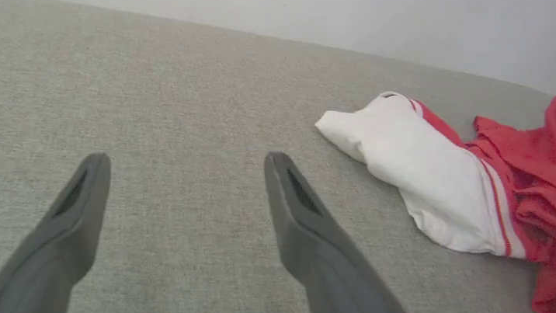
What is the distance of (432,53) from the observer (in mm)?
741

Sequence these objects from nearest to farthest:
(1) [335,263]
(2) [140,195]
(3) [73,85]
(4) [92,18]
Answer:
1. (1) [335,263]
2. (2) [140,195]
3. (3) [73,85]
4. (4) [92,18]

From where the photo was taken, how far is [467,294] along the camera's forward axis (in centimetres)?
23.9

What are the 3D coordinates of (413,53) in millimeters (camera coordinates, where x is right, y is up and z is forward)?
(239, 186, 731)

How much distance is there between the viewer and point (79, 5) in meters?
0.352

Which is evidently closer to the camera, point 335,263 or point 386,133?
point 335,263

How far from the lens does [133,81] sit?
272 millimetres

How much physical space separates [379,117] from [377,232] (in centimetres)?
8.3

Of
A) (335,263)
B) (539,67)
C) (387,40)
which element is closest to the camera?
(335,263)

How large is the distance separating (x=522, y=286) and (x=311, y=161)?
0.145 metres

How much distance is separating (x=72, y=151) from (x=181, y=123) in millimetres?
74

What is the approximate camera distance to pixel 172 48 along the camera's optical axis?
336 mm

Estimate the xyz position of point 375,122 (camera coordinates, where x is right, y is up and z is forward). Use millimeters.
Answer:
(65, 24, 279)

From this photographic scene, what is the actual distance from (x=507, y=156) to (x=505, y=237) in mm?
70

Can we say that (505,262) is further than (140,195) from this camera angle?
Yes

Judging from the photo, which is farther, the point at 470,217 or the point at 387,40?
the point at 387,40

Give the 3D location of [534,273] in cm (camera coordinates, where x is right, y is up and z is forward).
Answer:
(15.9, -7.3, 27.2)

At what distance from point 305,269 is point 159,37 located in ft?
1.039

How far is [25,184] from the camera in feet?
0.579

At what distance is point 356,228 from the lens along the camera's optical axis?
0.240 meters

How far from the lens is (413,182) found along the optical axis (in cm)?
25.6

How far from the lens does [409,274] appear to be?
23.2 cm

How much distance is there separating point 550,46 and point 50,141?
89.5cm
